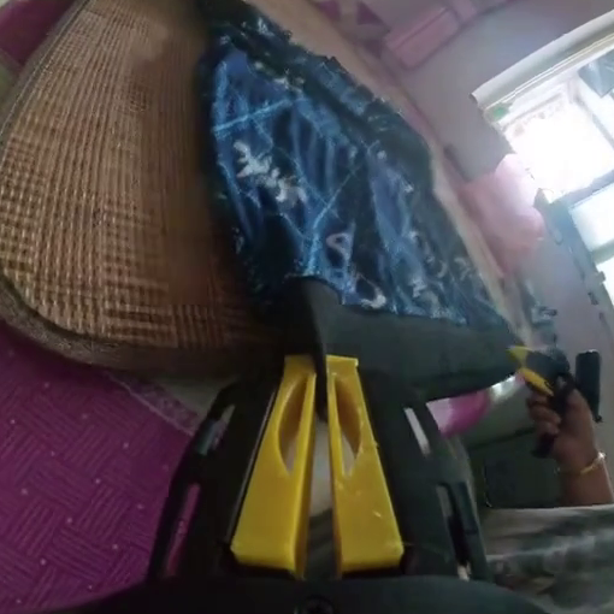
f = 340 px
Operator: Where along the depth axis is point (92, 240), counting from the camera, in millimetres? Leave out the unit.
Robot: 175
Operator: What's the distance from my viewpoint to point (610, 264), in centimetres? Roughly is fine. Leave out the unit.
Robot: 132
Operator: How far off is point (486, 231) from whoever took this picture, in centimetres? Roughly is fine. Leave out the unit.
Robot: 117
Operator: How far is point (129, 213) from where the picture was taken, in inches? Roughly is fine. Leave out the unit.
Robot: 8
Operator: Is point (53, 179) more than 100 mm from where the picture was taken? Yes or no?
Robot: Yes
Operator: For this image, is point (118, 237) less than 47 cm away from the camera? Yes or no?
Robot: Yes
